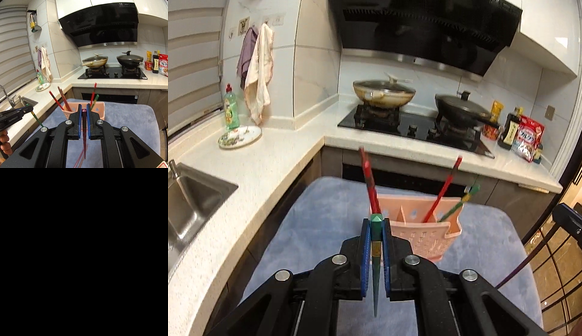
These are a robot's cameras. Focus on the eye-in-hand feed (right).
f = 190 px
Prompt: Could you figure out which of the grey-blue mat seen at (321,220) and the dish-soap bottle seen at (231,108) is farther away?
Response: The dish-soap bottle

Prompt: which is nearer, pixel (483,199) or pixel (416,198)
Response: Pixel (416,198)

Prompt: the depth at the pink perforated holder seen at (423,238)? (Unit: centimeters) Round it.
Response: 31 centimeters

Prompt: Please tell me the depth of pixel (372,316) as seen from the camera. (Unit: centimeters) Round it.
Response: 26 centimeters

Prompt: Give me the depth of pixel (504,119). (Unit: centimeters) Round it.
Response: 110 centimeters

